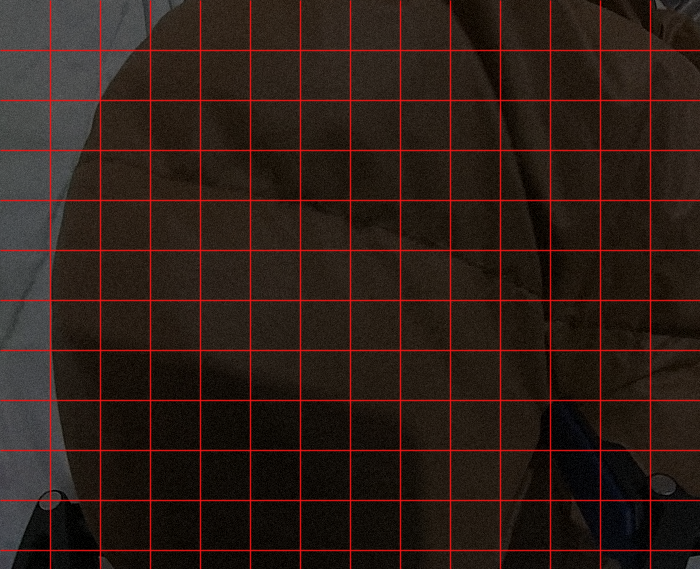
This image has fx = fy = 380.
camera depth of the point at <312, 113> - 0.067 meters
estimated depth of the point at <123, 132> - 0.065 meters
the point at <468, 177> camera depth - 0.080 meters
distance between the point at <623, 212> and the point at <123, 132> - 0.129 meters
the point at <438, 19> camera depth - 0.073 meters
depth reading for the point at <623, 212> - 0.090 meters
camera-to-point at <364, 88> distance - 0.069 meters
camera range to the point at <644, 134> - 0.086 meters
